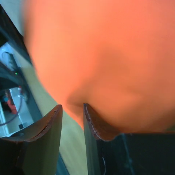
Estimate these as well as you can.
estimated depth of the orange cloth located at (117, 55): 11 centimeters
the surface at (62, 147)/the surface at (76, 75) farther from lens: the surface at (62, 147)
sensor-to-surface at (103, 100) distance: 13 centimeters
the surface at (49, 40) z distance from camera: 16 centimeters
larger camera distance the surface at (63, 89) or the surface at (75, 55): the surface at (63, 89)
the surface at (61, 17) z-depth: 14 centimeters
the orange cloth located at (117, 55) distance from the surface at (76, 75): 5 centimeters
Distance (the surface at (75, 55), the surface at (103, 100)): 5 centimeters
